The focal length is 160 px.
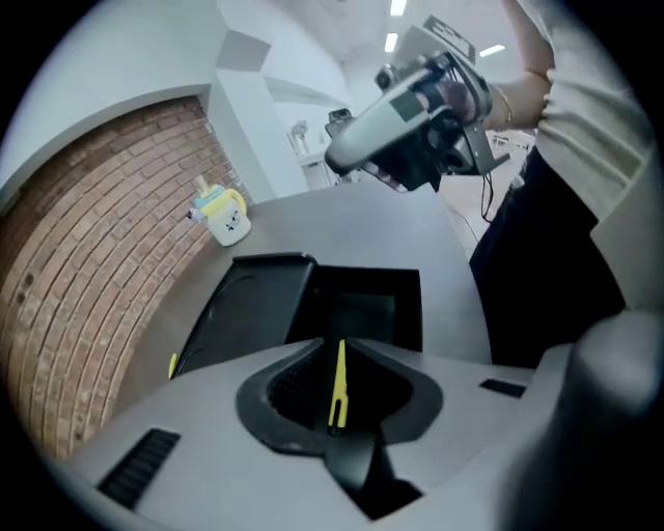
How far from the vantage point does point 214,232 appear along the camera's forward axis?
0.386 m

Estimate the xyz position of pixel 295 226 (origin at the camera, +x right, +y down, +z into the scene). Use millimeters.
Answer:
(-97, -94, 390)

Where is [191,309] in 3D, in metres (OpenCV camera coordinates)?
(-0.332, 0.109, 0.284)

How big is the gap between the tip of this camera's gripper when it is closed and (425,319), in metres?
0.118

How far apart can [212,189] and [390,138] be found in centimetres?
47.6

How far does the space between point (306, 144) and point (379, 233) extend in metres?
1.577

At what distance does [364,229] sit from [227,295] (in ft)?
0.861

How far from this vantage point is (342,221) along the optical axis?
0.348 metres

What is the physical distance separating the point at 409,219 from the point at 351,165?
24.4 cm

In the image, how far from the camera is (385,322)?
0.580ft

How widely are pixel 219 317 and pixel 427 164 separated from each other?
0.291 metres

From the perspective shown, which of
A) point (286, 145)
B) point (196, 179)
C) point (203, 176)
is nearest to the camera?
point (196, 179)

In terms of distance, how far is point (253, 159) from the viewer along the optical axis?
0.704 meters

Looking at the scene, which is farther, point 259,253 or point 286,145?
point 286,145

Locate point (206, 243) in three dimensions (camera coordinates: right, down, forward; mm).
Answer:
(-497, -78, 517)

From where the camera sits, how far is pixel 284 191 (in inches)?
36.54

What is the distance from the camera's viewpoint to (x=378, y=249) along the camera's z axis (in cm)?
26.3

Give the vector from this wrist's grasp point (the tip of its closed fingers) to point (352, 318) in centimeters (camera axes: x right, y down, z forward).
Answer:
(1.6, 1.7, 8.0)

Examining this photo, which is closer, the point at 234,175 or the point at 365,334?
the point at 365,334

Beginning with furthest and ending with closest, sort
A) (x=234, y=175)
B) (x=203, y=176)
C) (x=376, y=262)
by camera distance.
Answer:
(x=234, y=175) → (x=203, y=176) → (x=376, y=262)

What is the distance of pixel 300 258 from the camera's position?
181mm

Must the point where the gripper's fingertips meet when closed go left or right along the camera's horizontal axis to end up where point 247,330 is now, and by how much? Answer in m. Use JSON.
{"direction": "left", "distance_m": 0.094}

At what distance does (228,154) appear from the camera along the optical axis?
0.687m

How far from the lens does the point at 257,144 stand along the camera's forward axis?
682 mm

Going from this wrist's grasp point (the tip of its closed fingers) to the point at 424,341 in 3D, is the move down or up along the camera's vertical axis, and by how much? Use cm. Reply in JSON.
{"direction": "down", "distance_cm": 3.5}

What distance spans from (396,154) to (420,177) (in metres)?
0.040

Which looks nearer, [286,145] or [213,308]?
[213,308]
